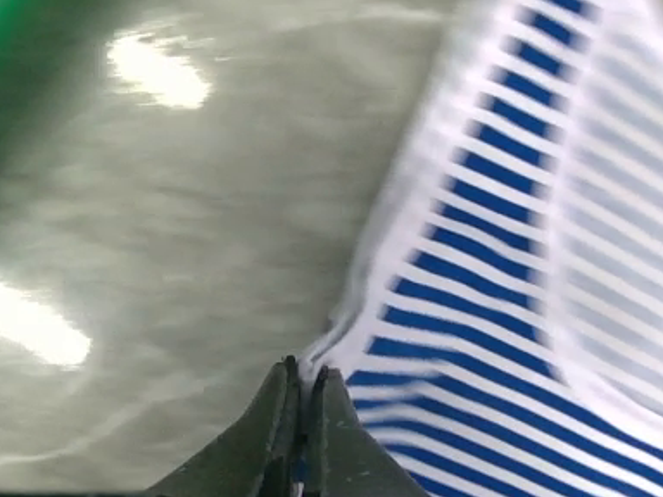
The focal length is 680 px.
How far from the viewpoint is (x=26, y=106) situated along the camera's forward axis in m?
0.204

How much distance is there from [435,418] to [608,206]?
86 millimetres

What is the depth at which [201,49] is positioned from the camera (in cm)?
21.0

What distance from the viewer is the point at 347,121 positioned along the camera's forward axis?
22.0 cm

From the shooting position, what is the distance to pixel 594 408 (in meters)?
0.217

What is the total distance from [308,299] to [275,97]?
6.6cm

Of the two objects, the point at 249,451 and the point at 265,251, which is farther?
the point at 265,251

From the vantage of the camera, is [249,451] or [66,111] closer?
[249,451]

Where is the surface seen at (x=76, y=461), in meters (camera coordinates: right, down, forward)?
(-0.086, 0.072, 0.224)

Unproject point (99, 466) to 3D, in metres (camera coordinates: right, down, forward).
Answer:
(-0.079, 0.074, 0.225)

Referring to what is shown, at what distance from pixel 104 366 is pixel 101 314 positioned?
18 millimetres

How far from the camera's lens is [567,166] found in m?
0.203

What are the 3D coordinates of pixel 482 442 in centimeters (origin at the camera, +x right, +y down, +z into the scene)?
(4.8, 6.2, 21.0)

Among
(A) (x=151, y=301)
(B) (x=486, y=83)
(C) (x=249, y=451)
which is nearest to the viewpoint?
(C) (x=249, y=451)

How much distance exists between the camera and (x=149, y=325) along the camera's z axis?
0.723 ft

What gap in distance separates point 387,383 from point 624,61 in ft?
0.430

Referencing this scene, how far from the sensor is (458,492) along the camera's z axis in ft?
0.693

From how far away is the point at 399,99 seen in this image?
0.221 meters

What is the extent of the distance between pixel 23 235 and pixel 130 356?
5.0 centimetres

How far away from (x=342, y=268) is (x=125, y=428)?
0.299 feet

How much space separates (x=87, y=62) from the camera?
205mm

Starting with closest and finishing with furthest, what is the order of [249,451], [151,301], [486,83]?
1. [249,451]
2. [486,83]
3. [151,301]

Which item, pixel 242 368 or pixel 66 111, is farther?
pixel 242 368
